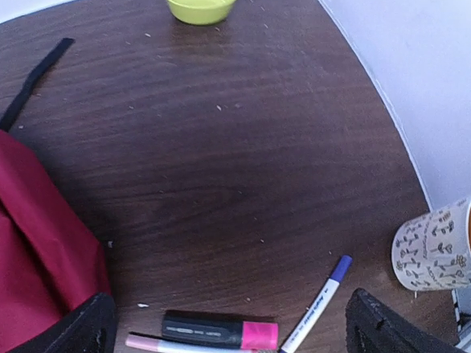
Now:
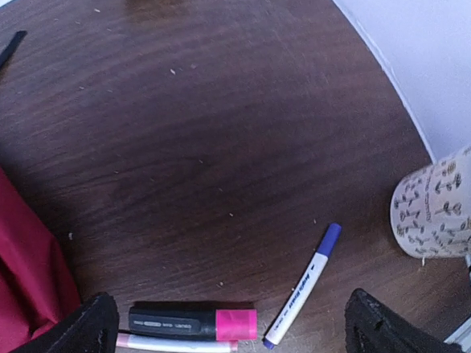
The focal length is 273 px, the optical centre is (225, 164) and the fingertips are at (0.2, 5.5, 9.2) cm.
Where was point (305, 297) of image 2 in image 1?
[318, 315]
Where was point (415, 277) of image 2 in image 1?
[408, 307]
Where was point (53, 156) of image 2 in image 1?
[98, 167]
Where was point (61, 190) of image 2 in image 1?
[105, 200]
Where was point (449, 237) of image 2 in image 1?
[441, 271]
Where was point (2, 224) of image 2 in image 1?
[52, 225]
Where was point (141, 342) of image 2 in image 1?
[171, 347]
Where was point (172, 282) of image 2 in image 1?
[205, 295]
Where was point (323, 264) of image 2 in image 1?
[335, 288]
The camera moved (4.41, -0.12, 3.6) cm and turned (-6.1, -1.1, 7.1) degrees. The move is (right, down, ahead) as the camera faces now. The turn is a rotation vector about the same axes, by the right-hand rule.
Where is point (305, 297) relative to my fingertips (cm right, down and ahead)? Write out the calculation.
Same point in image 1: (318, 315)
Lens distortion: too large to triangulate
Depth by eye ≈ 20.2 cm
Right of the camera ≈ 6.7 cm
Down from the camera ≈ 11.1 cm
Offset = (right, down, depth) − fingertips = (6.7, 11.1, 20.2) − (0.2, 5.5, 9.2) = (6.5, 5.6, 11.0) cm
Between the fingers? no
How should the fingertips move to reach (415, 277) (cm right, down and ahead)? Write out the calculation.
Same point in image 1: (408, 307)
Lens distortion: too large to triangulate
Depth by eye ≈ 21.4 cm
Right of the camera ≈ 19.2 cm
Down from the camera ≈ 11.5 cm
Offset = (right, down, depth) − fingertips = (19.2, 11.5, 21.4) − (0.2, 5.5, 9.2) = (19.0, 6.0, 12.2) cm
Between the fingers? no
